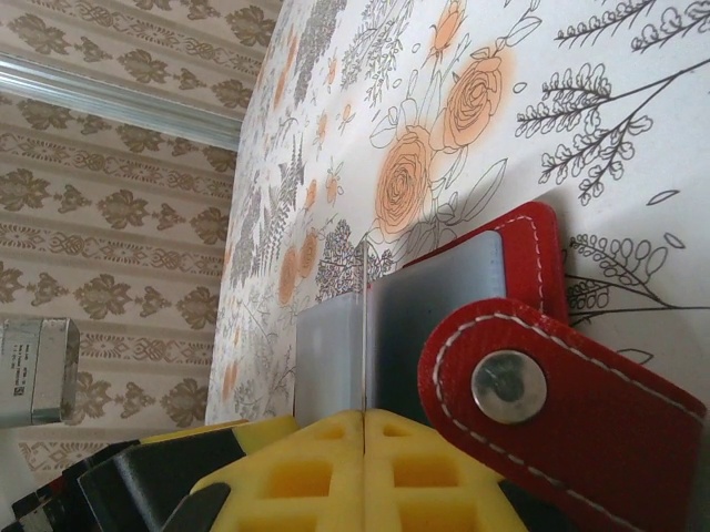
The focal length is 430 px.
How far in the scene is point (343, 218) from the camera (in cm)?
20.9

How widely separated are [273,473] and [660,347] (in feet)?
0.214

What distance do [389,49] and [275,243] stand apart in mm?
184

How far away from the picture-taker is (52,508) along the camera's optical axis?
151 millimetres

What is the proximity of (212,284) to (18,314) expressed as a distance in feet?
0.832

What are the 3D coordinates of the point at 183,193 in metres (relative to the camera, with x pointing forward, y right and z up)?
(0.721, -0.292, 0.121)

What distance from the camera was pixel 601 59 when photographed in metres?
0.087

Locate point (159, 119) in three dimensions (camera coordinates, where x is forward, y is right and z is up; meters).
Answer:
(0.716, -0.331, 0.244)

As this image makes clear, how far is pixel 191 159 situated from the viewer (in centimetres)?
74.6

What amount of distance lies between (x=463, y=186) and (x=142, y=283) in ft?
2.086

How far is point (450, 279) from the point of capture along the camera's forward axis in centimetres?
9.8

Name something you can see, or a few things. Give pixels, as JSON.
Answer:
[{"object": "card", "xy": [365, 320]}]

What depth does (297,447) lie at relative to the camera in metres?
0.074

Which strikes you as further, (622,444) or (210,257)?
(210,257)

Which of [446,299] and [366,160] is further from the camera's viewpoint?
[366,160]

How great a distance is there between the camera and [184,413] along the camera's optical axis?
0.617 m

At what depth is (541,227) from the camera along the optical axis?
80 millimetres

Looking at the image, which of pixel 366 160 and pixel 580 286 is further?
pixel 366 160
